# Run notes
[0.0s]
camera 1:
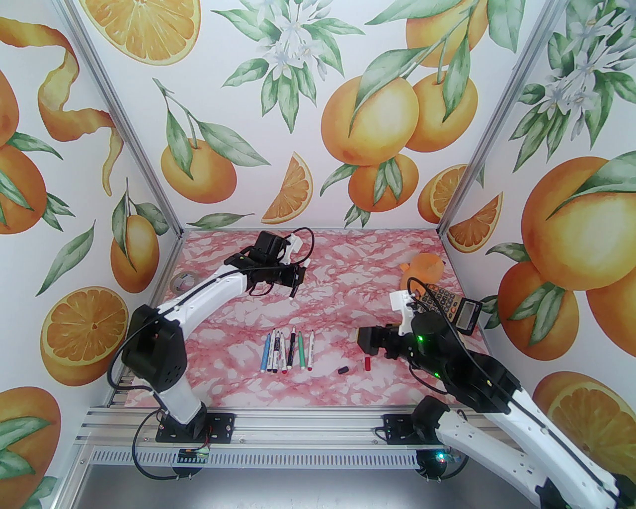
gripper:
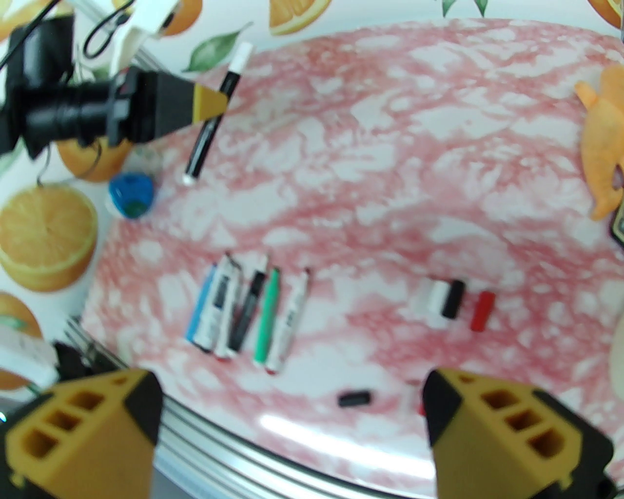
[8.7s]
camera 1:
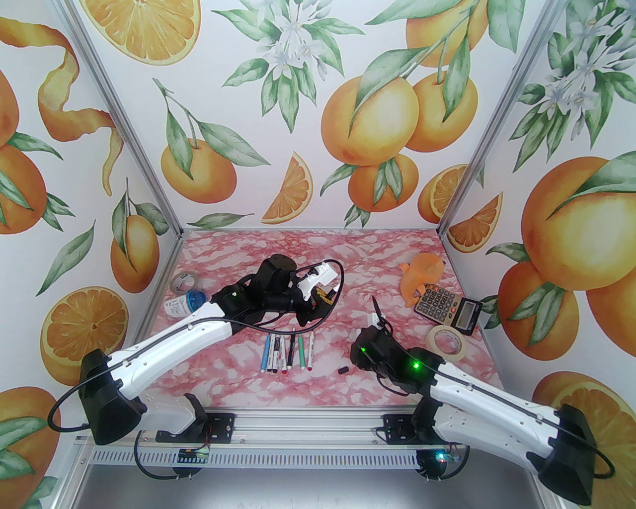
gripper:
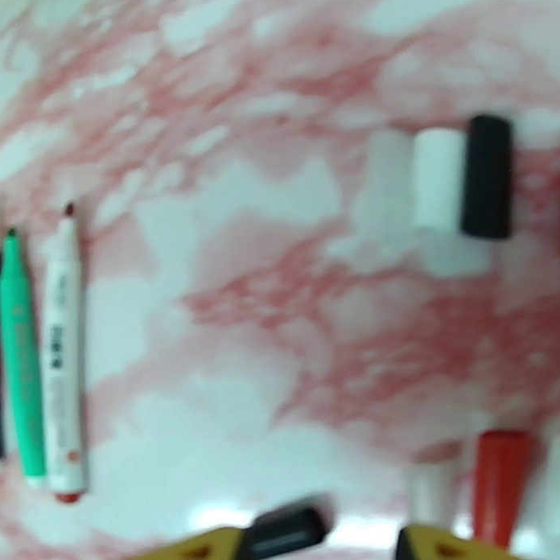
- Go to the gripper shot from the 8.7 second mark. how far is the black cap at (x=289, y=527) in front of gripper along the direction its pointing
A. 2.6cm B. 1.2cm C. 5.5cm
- C
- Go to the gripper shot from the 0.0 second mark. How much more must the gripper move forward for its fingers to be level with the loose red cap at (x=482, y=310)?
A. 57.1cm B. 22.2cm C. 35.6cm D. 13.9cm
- D
